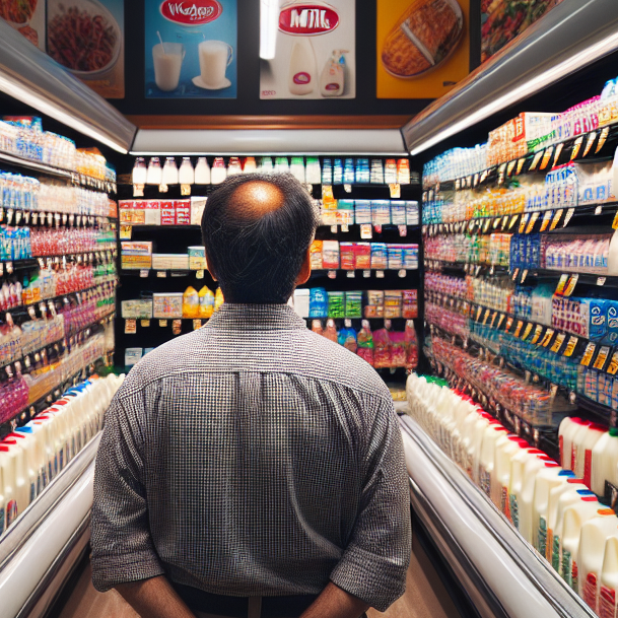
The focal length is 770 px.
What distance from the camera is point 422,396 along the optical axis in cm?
565

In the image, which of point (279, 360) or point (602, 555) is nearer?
point (279, 360)

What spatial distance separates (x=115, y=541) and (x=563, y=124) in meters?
2.89

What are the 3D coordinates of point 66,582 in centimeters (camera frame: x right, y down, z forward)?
(-130, 147, 398)

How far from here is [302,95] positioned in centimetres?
718

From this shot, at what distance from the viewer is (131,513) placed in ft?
4.80

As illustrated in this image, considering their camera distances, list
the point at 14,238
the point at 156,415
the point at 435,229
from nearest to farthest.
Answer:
the point at 156,415, the point at 14,238, the point at 435,229

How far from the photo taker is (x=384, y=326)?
6596 millimetres

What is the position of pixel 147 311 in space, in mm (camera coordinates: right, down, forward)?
(-1349, 19, 6346)

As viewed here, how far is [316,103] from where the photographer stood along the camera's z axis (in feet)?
23.6

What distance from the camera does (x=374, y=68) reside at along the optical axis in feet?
23.7

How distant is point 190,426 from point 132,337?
542 centimetres

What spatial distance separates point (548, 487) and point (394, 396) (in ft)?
9.69

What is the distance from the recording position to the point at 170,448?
144cm

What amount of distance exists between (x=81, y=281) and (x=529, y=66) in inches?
126

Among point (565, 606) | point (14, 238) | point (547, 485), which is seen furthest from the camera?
point (14, 238)

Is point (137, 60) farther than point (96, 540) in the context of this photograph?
Yes

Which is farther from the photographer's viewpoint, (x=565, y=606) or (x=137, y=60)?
(x=137, y=60)

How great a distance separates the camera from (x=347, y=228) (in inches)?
251

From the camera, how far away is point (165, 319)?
6506mm

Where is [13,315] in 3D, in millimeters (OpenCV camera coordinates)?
(-1609, 33, 4088)

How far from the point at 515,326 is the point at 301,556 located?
305 centimetres

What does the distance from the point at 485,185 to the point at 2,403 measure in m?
3.20
